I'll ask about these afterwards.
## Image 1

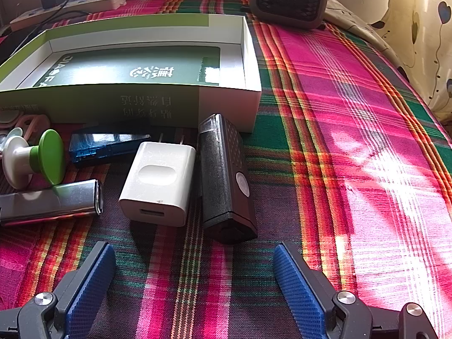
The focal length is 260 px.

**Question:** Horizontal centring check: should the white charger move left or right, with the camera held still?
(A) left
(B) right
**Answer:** B

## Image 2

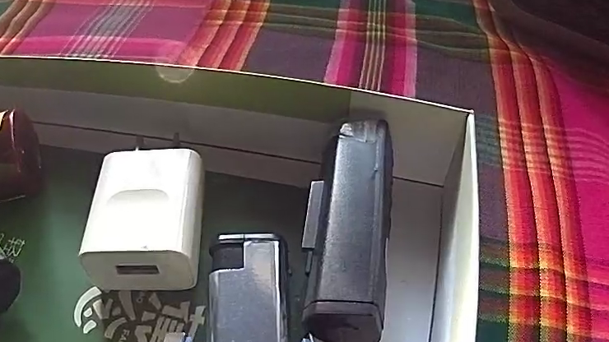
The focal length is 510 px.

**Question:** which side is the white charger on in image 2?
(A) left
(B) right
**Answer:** A

